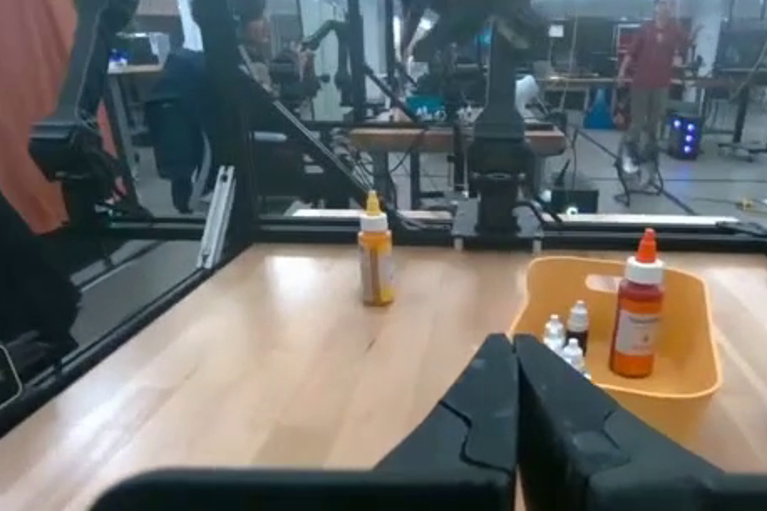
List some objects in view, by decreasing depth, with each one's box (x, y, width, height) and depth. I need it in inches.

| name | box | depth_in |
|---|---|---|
| yellow glue bottle | [358, 191, 36, 116] | 21.7 |
| small white-capped bottle | [564, 300, 25, 54] | 18.3 |
| small white-capped bottle | [543, 313, 23, 32] | 17.3 |
| orange glue bottle | [610, 228, 55, 149] | 16.3 |
| yellow plastic bin | [509, 256, 211, 190] | 11.1 |

